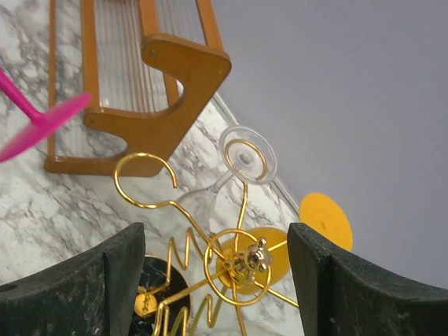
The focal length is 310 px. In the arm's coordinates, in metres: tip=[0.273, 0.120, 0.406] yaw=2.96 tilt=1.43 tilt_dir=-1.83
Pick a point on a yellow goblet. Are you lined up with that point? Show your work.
Yellow goblet: pixel (275, 236)
Where the gripper would land if lowered vertically: (88, 322)
Gap right in the image ≈ 0.148 m
Gap up in the image ≈ 0.072 m
Image right, in the arm's axes = (cos(yaw), sin(yaw)) = (cos(2.96), sin(2.96)) = (-0.984, 0.181)
Image up, in the arm's axes = (-sin(yaw), cos(yaw)) = (-0.181, -0.984)
Move = gap right × image right + gap up × image up = 0.148 × (-0.984, 0.181) + 0.072 × (-0.181, -0.984) = (-0.159, -0.044) m
Target = tip + move = (0.273, 0.120) + (-0.159, -0.044) = (0.114, 0.076) m
Distance to move = √((-0.159)² + (-0.044)²) = 0.165 m
Lined up (within 0.02 m)? 0.165 ≥ 0.02, so no
